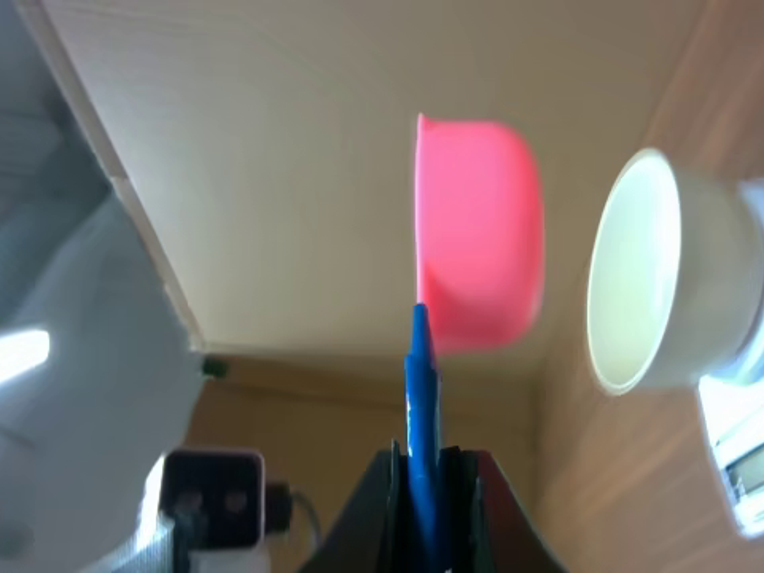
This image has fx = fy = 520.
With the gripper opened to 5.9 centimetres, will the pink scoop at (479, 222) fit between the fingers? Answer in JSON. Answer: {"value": true}
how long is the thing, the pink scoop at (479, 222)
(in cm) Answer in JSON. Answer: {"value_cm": 6.1}
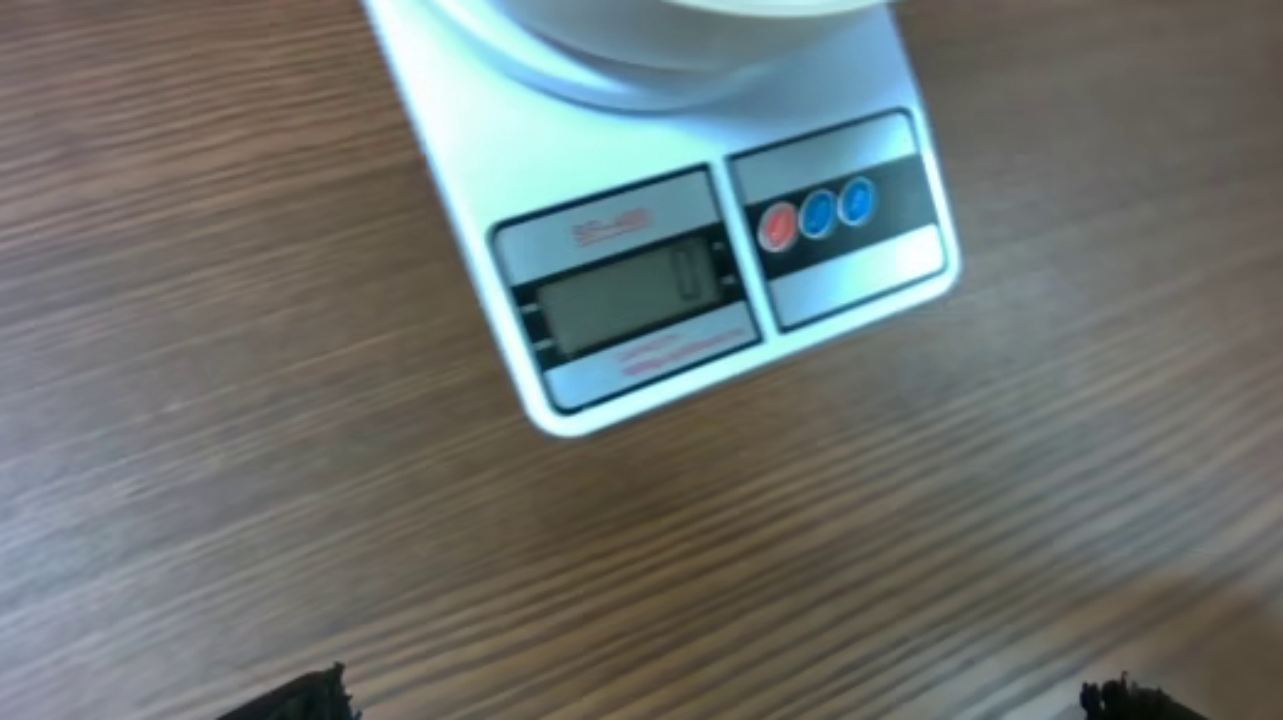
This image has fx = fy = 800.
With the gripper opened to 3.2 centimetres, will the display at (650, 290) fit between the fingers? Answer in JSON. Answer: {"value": true}
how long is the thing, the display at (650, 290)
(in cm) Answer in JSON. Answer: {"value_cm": 5.1}
